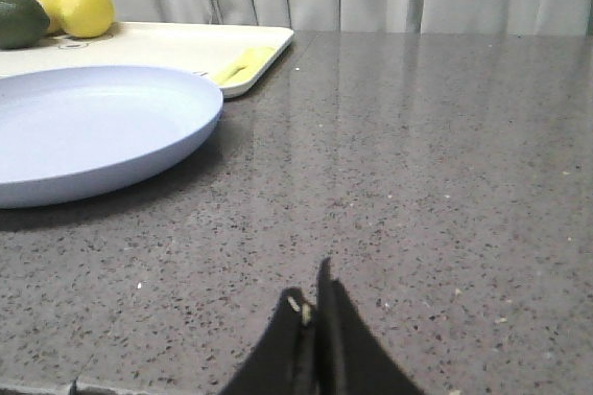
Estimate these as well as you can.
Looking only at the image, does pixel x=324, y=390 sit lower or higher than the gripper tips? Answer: lower
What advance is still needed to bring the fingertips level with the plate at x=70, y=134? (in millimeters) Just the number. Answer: 283
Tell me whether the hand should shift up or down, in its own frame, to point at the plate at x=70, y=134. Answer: down
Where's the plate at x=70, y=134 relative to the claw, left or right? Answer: left
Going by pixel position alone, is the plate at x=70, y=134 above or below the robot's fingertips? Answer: above
